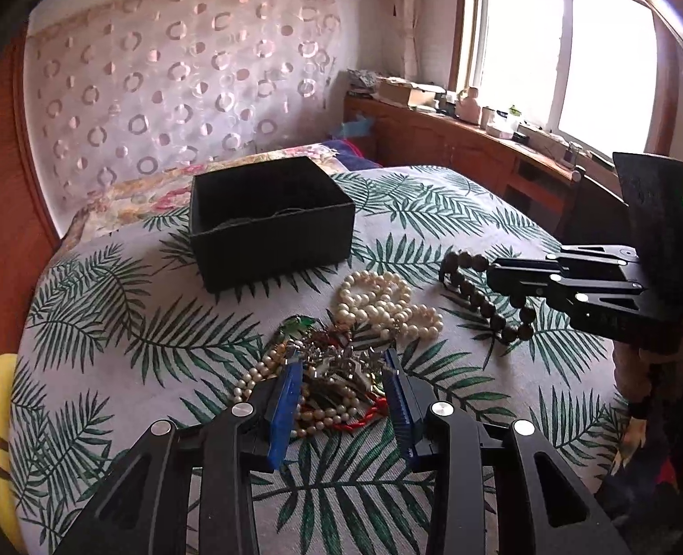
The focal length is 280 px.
- what is distance of the spot at pixel [359, 496] to the camera
Measure in cm.
- About 11.0cm.
- Between the spot at pixel [511, 187] and the spot at pixel [275, 265], what's the distance, in cm?
- About 133.0cm.
- So is the spot at pixel [275, 265] further from the camera than 10cm, would you say? Write 1 for yes and 0 for no.
- 1
- Relative to the camera, is the spot at pixel [511, 187] nearer than the spot at pixel [410, 150]? Write 1 for yes and 0 for no.
- 1
- What depth does the camera see the spot at pixel [191, 365] at, in cm?
- About 15.9cm.
- Of the spot at pixel [407, 271] and the spot at pixel [404, 201], which sits deeper in the scene?
- The spot at pixel [404, 201].
- How far is the spot at pixel [404, 201] away from the spot at pixel [191, 365], in cm?
- About 30.2cm.
- I'd like to know the distance between the spot at pixel [407, 271] and the spot at pixel [410, 150]. Measure in cm.
- About 162.4cm.
